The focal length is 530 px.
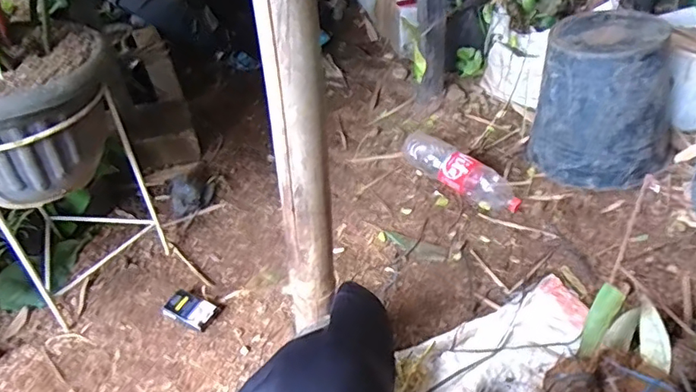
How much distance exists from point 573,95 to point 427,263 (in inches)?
19.24

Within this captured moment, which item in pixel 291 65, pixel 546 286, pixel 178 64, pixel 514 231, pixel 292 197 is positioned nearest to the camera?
pixel 291 65

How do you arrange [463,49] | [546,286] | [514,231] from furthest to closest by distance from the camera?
[463,49], [514,231], [546,286]

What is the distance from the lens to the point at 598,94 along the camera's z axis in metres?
1.119

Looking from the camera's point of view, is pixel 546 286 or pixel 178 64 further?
pixel 178 64

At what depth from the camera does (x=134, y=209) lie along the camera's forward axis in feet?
4.367

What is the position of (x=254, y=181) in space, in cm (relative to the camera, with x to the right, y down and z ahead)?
(-24.3, -3.6, 136.8)

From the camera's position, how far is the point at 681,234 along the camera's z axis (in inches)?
43.49

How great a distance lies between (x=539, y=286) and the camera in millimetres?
1009

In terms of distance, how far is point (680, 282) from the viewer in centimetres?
101.8

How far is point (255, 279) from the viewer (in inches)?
43.82

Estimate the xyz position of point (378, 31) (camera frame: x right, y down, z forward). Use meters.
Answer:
(0.112, -0.613, 1.973)

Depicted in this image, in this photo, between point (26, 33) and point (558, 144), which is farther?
point (558, 144)

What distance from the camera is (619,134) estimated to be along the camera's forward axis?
45.32 inches

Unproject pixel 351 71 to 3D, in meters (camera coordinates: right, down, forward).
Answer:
(0.012, -0.421, 1.795)

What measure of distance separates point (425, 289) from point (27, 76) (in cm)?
77.2

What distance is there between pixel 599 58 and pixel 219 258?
90.0 cm

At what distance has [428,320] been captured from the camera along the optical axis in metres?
0.992

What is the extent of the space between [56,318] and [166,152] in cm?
50.2

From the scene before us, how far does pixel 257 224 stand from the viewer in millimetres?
1213

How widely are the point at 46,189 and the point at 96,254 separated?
381mm

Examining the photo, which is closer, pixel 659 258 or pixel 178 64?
pixel 659 258

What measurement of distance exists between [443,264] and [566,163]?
0.398 metres
